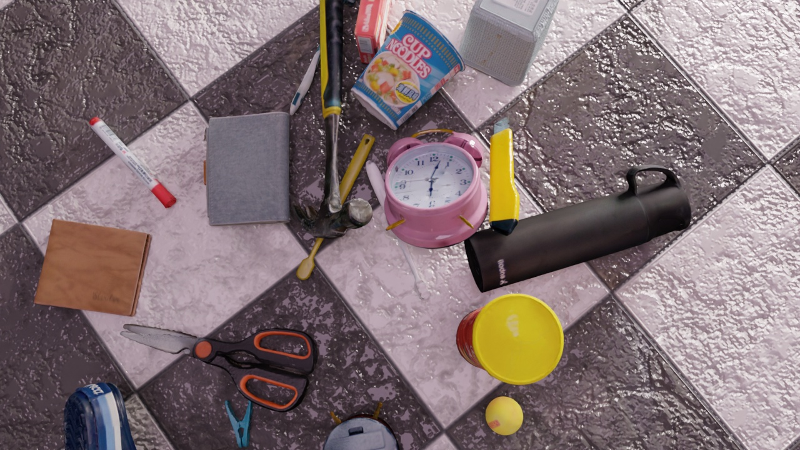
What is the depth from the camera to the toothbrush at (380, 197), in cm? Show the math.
Edge pixels: (368, 160), (424, 299)
Real size across the view ≈ 17.6 cm
Apparent size = √((424 − 368)² + (299 − 160)²) = 150 px
Focal length ≈ 570 px
Distance from the camera = focal length × real size / apparent size = 570 × 17.6 / 150 = 66.9 cm
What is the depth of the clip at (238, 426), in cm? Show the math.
Edge pixels: (248, 400), (246, 447)
Real size across the view ≈ 5.2 cm
Apparent size = √((248 − 246)² + (447 − 400)²) = 47 px
Distance from the camera = focal length × real size / apparent size = 570 × 5.2 / 47 = 63.1 cm
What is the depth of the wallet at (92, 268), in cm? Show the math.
Edge pixels: (43, 260), (143, 275)
Real size across the view ≈ 11.7 cm
Apparent size = √((143 − 43)² + (275 − 260)²) = 101 px
Distance from the camera = focal length × real size / apparent size = 570 × 11.7 / 101 = 66.0 cm
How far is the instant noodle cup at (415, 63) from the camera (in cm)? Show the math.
Edge pixels: (366, 109), (442, 34)
Real size across the view ≈ 12.5 cm
Apparent size = √((442 − 366)² + (109 − 34)²) = 107 px
Distance from the camera = focal length × real size / apparent size = 570 × 12.5 / 107 = 66.6 cm
